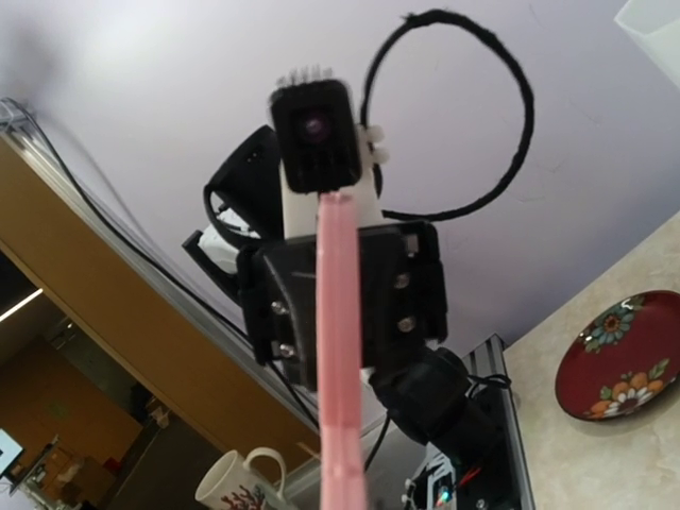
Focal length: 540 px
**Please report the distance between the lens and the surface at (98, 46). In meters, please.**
~0.698 meters

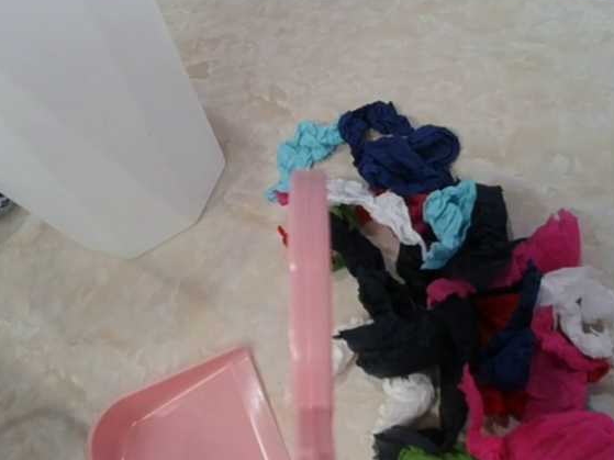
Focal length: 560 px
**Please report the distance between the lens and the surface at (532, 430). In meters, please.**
~0.262 meters

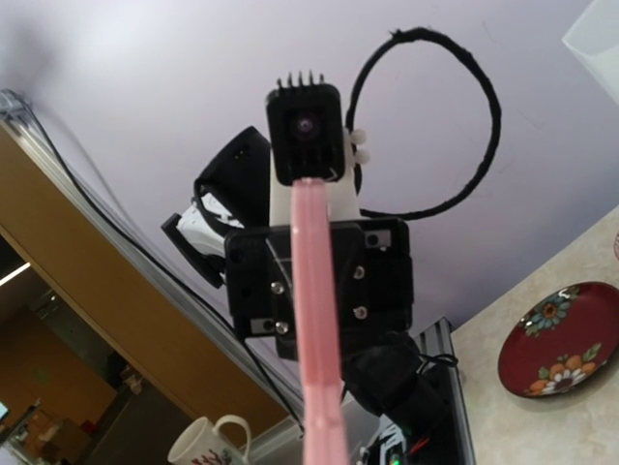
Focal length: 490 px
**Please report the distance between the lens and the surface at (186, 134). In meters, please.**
~0.727 meters

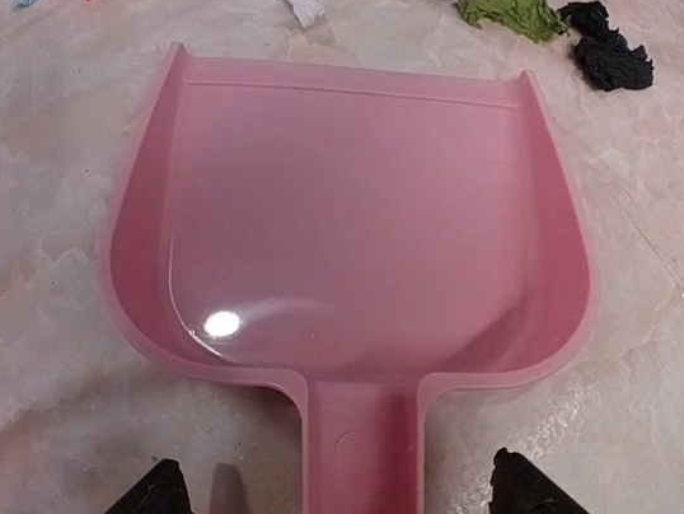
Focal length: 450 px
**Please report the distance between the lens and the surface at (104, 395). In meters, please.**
~0.120 meters

